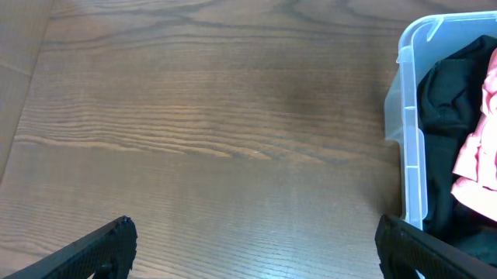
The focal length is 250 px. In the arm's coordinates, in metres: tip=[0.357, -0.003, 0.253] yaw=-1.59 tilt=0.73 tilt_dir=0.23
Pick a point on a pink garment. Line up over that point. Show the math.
Pink garment: pixel (475, 186)
Where the gripper would land: (290, 211)
Error right in the image ~ 0.175 m
Error up in the image ~ 0.027 m
Image right, in the arm's axes = (cos(yaw), sin(yaw)) = (cos(-1.59), sin(-1.59)) = (-0.019, -1.000)
Image up, in the arm's axes = (-sin(yaw), cos(yaw)) = (1.000, -0.019)
Move = error right * image right + error up * image up = 0.175 * (-0.019, -1.000) + 0.027 * (1.000, -0.019) = (0.024, -0.176) m
Goal = tip + move = (0.357, -0.003) + (0.024, -0.176) = (0.381, -0.179) m
Length of the move = sqrt(0.024**2 + (-0.176)**2) = 0.178 m
Lined up before the move (within 0.02 m)? 0.178 >= 0.02, so no
